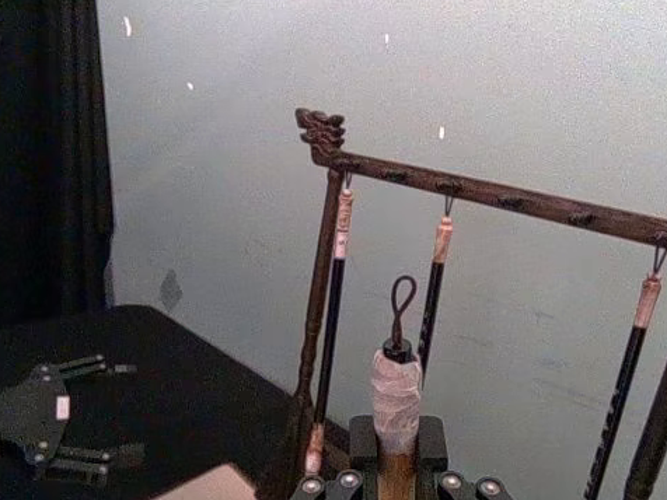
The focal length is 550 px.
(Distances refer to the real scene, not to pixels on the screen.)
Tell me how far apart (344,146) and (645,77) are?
304 mm

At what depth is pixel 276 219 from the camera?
0.698m

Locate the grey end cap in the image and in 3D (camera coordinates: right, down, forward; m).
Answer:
(395, 398), at (0.016, 0.038, 0.138)

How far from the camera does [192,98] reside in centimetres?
78.7

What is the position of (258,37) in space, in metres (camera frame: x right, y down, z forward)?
(-0.089, -0.256, 0.672)

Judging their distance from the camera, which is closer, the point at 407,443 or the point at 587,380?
the point at 407,443

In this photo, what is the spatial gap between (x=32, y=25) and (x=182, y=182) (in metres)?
0.356

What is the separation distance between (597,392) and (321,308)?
240mm

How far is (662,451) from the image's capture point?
0.264 m

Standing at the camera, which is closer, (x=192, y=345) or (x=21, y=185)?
(x=192, y=345)

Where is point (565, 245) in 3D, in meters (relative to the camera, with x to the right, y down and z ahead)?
(0.192, -0.003, 0.444)

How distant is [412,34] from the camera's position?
20.45 inches

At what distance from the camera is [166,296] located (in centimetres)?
92.2

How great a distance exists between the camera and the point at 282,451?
45.9cm

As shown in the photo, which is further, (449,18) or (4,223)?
(4,223)

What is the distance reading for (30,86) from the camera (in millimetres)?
909

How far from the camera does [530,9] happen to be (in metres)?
0.437

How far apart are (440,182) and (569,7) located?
20.4 cm
